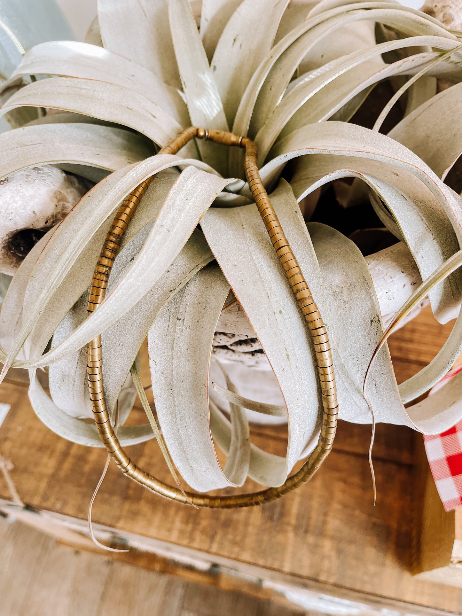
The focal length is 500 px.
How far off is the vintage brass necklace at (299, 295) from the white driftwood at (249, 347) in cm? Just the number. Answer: 7.9
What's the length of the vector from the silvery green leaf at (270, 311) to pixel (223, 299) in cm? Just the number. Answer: 2.5
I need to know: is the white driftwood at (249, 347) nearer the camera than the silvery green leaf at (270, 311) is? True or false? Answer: false
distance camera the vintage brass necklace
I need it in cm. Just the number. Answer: 20.4
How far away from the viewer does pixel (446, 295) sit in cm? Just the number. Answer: 23.5
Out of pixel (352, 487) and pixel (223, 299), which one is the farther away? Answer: pixel (352, 487)
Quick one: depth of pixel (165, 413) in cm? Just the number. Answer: 23.6
